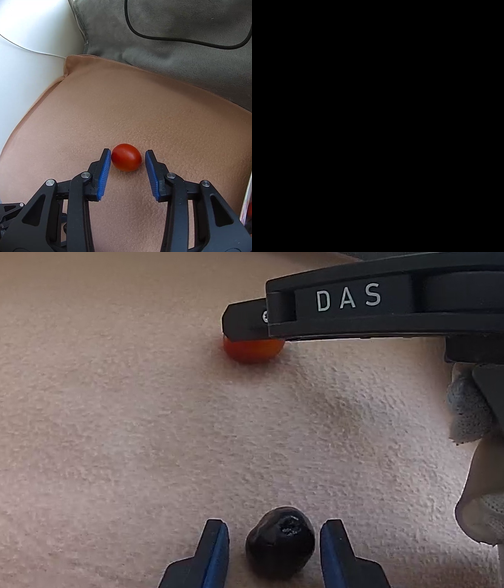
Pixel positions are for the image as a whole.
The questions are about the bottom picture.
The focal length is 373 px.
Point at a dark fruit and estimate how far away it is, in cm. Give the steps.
Location: (280, 544)
Endpoints: (256, 524), (305, 565)
Size in pixels = √((305 − 256)² + (565 − 524)²) = 64 px
Real size ≈ 2.1 cm
Depth = focal length × real size ÷ size in pixels = 373 × 2.1 ÷ 64 = 12.2 cm
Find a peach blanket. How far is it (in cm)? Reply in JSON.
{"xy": [8, 408], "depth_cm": 12.5}
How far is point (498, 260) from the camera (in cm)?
6.5
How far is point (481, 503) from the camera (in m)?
0.104
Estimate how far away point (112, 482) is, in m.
0.124
